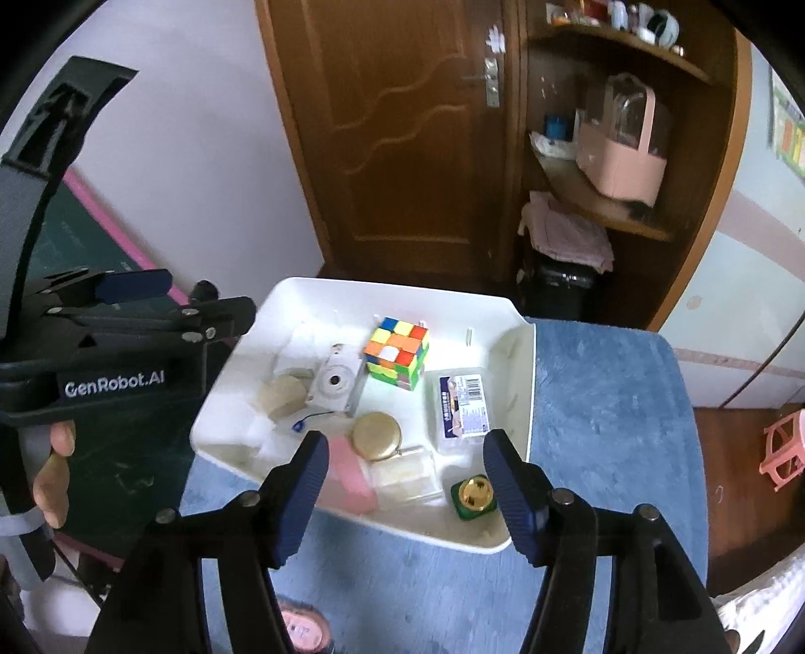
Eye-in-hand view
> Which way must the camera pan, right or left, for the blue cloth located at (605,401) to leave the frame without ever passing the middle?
left
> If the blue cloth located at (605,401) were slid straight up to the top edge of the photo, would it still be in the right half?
yes
